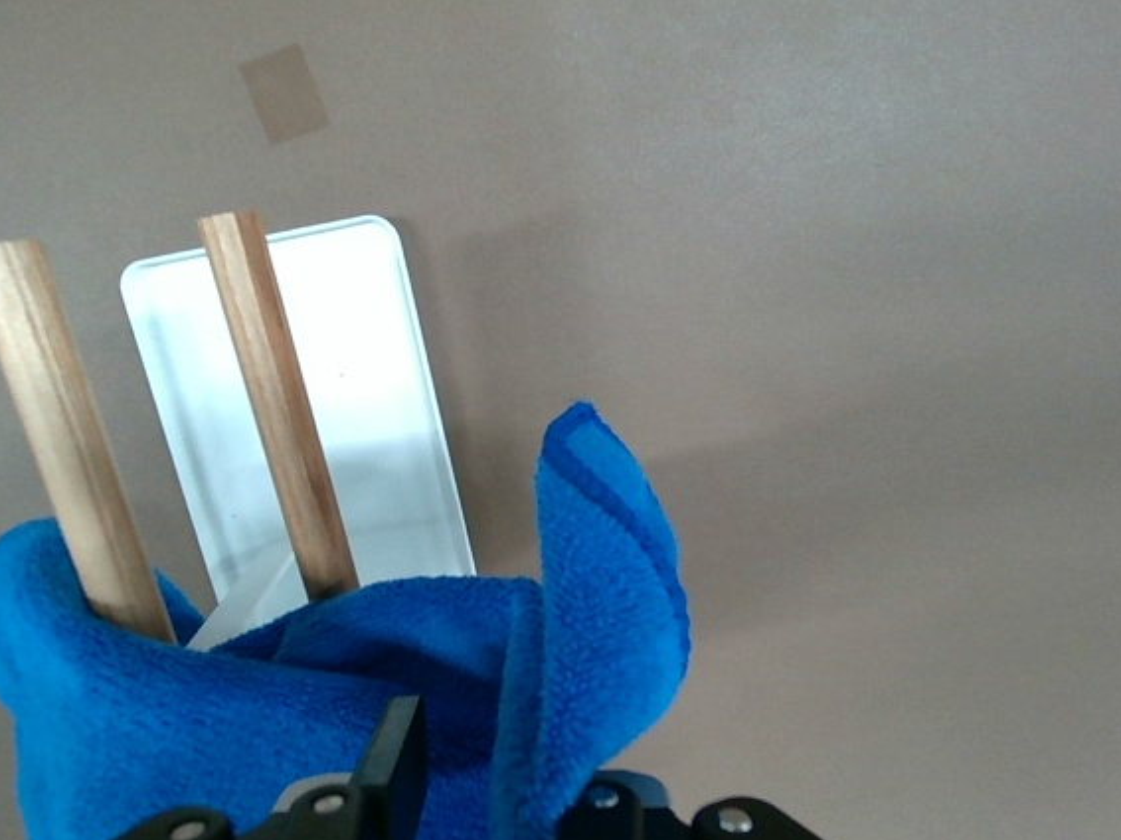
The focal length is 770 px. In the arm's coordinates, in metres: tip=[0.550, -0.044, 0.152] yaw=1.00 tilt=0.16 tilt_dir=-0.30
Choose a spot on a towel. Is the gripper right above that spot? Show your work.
Towel: at (93, 716)
Going straight down, the gripper lands at: (487, 738)
Error right in the image ≈ -0.081 m
Error up in the image ≈ 0.010 m
Image right, in the arm's axes = (cos(yaw), sin(yaw)) = (cos(1.00), sin(1.00)) = (0.540, 0.841)
Image up, in the arm's axes = (-sin(yaw), cos(yaw)) = (-0.841, 0.540)
Move = error right × image right + error up × image up = -0.081 × (0.540, 0.841) + 0.010 × (-0.841, 0.540) = (-0.052, -0.063) m
Target = tip + move = (0.550, -0.044) + (-0.052, -0.063) = (0.498, -0.107) m
Length of the move = √((-0.052)² + (-0.063)²) = 0.082 m
Lined up (within 0.02 m)? 0.082 ≥ 0.02, so no
